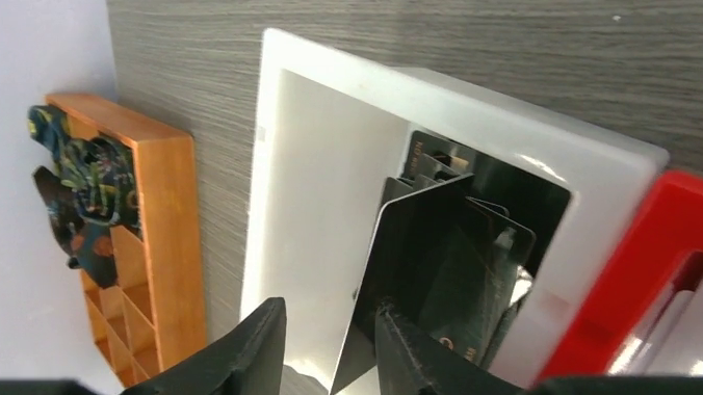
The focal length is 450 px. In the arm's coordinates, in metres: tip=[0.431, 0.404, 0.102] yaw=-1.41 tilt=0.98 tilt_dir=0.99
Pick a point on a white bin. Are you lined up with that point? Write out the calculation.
White bin: pixel (317, 135)
Spot straight below the gripper: (413, 279)
Error right in the image ≈ -0.029 m
Error up in the image ≈ 0.054 m
Image right, in the arm's axes = (cos(yaw), sin(yaw)) = (cos(-1.41), sin(-1.41)) = (0.160, -0.987)
Image up, in the arm's axes = (-sin(yaw), cos(yaw)) = (0.987, 0.160)
Move = error right × image right + error up × image up = -0.029 × (0.160, -0.987) + 0.054 × (0.987, 0.160) = (0.049, 0.037) m
New position = tip + move = (0.431, 0.404) + (0.049, 0.037) = (0.480, 0.441) m
Length of the move = √(0.049² + 0.037²) = 0.061 m
Lined up (within 0.02 m)? 0.061 ≥ 0.02, so no
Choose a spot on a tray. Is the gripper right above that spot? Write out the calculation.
Tray: pixel (173, 239)
Spot straight below the gripper: (413, 279)
Error right in the image ≈ -0.264 m
Error up in the image ≈ -0.034 m, after correcting for the viewing angle (in raw pixels, the point is above the landing spot)
Image right, in the arm's axes = (cos(yaw), sin(yaw)) = (cos(-1.41), sin(-1.41)) = (0.160, -0.987)
Image up, in the arm's axes = (-sin(yaw), cos(yaw)) = (0.987, 0.160)
Move = error right × image right + error up × image up = -0.264 × (0.160, -0.987) + (-0.034) × (0.987, 0.160) = (-0.076, 0.255) m
New position = tip + move = (0.431, 0.404) + (-0.076, 0.255) = (0.355, 0.659) m
Length of the move = √((-0.076)² + 0.255²) = 0.266 m
Lined up (within 0.02 m)? 0.266 ≥ 0.02, so no
